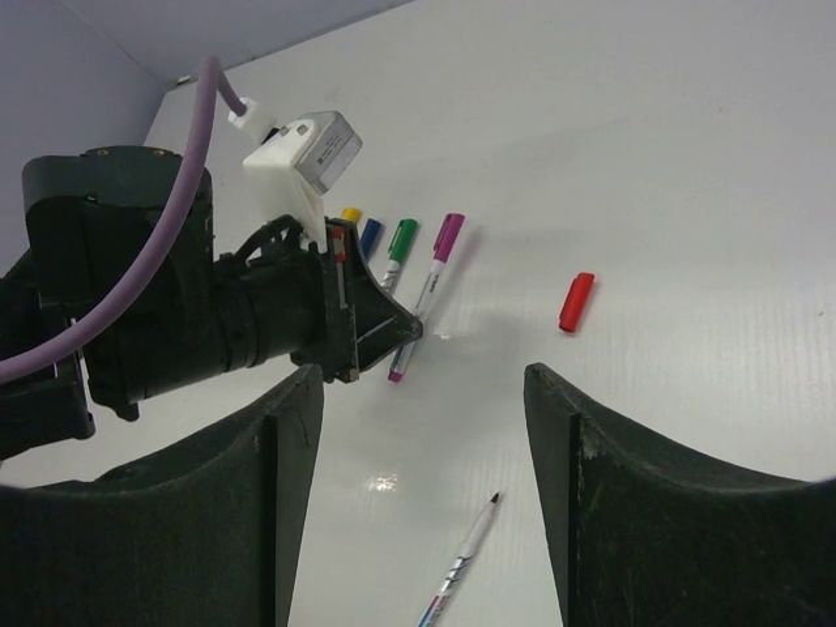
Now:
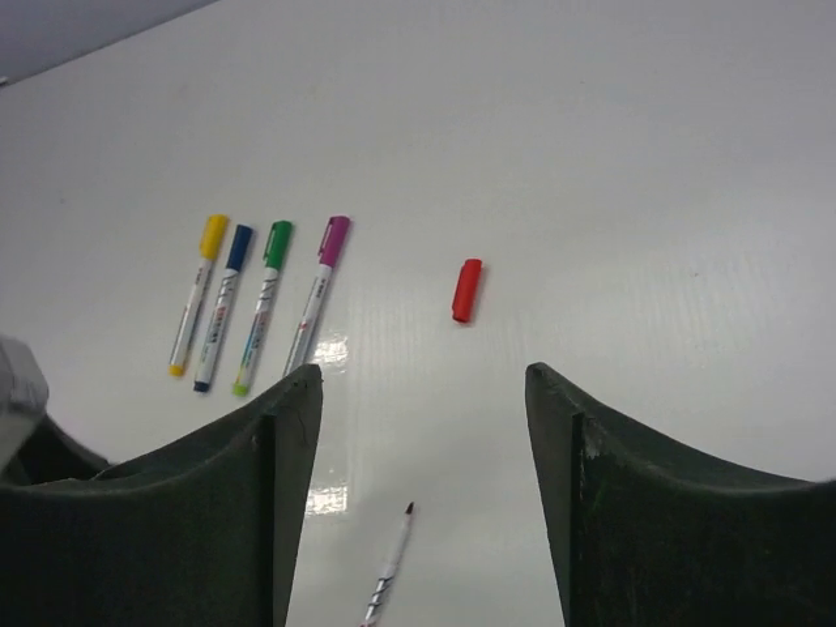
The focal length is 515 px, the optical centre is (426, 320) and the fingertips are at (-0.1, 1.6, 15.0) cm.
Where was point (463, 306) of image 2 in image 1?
[570, 317]
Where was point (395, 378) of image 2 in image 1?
[496, 378]
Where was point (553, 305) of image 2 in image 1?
[661, 326]
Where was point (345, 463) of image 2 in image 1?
[440, 449]
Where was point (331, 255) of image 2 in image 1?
[444, 251]
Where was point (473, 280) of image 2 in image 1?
[584, 293]
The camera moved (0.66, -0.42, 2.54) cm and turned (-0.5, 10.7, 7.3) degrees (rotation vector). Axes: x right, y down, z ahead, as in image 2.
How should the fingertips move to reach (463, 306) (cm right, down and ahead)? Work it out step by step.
Same point in image 1: (570, 317)
Lens distortion: small
Corrected for the turn = (570, 317) rotated by (0.5, -10.7, -7.3) degrees = (469, 301)
Disparity in x = 469 - 463 = 6 px, too small to triangulate
Depth ≈ 33.1 cm
Right of the camera = (x - centre x) * depth / focal length = (463 - 426) * 33.1 / 515 = 2.4 cm
Down from the camera = (y - centre y) * depth / focal length = (306 - 320) * 33.1 / 515 = -0.9 cm
Offset = (right, down, depth) - fingertips = (2.4, -0.9, 33.1) - (-0.1, 1.6, 15.0) = (2.5, -2.5, 18.1) cm
If I closed now, would that point be between the fingertips? no
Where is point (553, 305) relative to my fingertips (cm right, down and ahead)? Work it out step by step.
Same point in image 1: (661, 326)
Lens distortion: small
Corrected for the turn = (661, 326) rotated by (0.5, -10.7, -7.3) degrees = (552, 299)
Disparity in y = 299 - 305 = -6 px, too small to triangulate
Depth ≈ 31.9 cm
Right of the camera = (x - centre x) * depth / focal length = (553 - 426) * 31.9 / 515 = 7.9 cm
Down from the camera = (y - centre y) * depth / focal length = (305 - 320) * 31.9 / 515 = -0.9 cm
Offset = (right, down, depth) - fingertips = (7.9, -0.9, 31.9) - (-0.1, 1.6, 15.0) = (8.0, -2.5, 16.9) cm
If I closed now, would that point be between the fingertips? no
